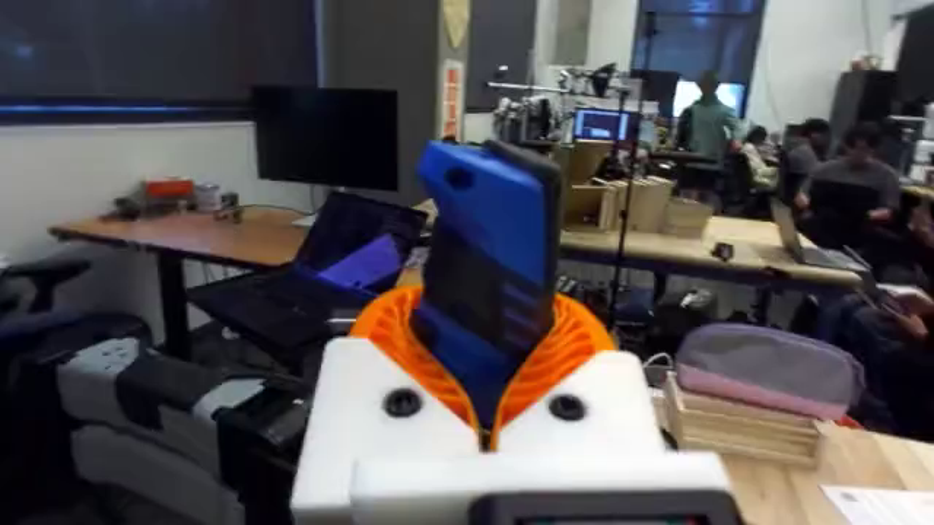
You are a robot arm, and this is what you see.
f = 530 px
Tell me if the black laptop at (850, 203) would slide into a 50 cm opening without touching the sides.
yep
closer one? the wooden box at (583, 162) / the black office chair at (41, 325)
the black office chair
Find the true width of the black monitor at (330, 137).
34.9 cm
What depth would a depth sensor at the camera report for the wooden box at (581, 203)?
235.2 cm
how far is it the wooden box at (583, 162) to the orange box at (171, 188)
172.0 cm
